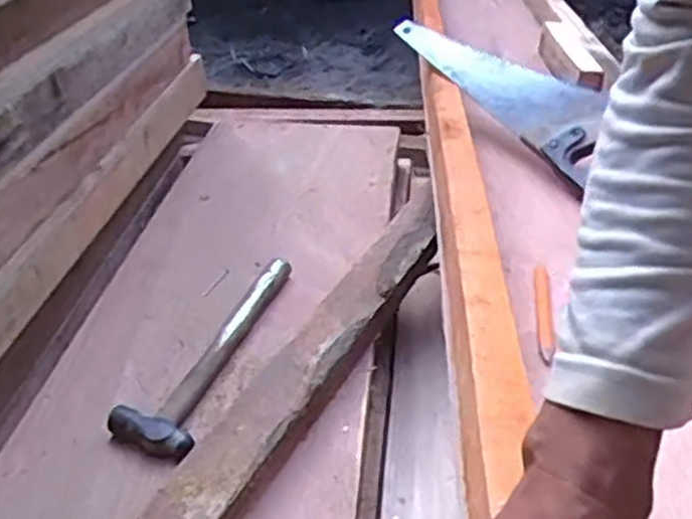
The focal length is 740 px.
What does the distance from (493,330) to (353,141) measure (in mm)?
648

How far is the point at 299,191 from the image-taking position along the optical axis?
99.5 cm

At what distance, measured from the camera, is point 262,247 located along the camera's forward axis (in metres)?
0.89

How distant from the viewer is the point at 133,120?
0.93 metres

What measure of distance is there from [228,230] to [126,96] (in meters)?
0.21

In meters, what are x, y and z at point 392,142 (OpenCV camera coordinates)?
(0.073, -0.183, 1.167)

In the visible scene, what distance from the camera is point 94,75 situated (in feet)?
2.73

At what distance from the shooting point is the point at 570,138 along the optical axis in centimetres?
89.3

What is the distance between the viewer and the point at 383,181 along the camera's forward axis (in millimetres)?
1058

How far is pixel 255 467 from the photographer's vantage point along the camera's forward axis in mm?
576

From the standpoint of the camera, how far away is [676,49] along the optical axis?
317 mm

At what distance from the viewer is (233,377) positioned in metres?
0.71

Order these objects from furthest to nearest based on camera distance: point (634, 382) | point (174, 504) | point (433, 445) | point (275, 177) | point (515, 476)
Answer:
point (275, 177) → point (433, 445) → point (174, 504) → point (515, 476) → point (634, 382)

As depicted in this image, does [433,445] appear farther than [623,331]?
Yes

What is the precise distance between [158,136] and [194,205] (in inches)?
5.15

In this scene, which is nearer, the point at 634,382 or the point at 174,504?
the point at 634,382

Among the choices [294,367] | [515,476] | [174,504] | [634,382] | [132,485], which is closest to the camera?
[634,382]

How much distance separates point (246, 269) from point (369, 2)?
5.376ft

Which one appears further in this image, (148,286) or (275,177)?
(275,177)

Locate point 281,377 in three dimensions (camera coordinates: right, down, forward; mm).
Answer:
(-58, 106, 662)

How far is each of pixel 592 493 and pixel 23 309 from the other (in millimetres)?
562

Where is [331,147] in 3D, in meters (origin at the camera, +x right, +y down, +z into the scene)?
(-0.022, -0.169, 1.117)

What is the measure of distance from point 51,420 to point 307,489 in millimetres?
239
